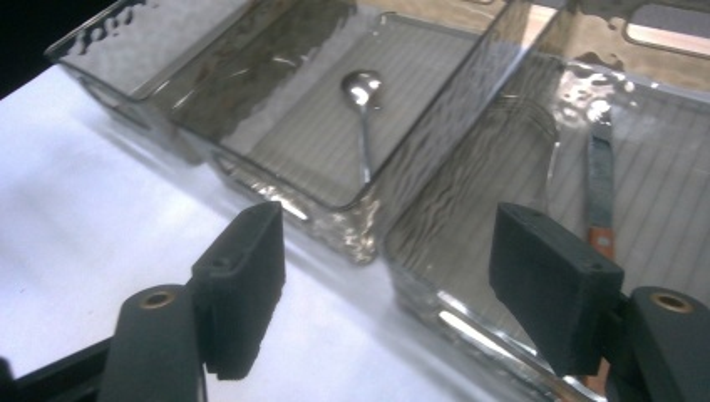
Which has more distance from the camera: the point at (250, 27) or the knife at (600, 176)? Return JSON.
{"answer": "point at (250, 27)"}

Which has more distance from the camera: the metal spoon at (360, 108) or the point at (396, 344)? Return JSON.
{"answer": "metal spoon at (360, 108)"}

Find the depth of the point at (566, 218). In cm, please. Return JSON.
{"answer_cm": 23.7}

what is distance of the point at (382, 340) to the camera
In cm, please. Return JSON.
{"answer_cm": 21.7}

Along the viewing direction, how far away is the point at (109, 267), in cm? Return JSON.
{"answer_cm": 27.9}

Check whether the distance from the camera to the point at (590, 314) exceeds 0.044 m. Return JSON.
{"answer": true}

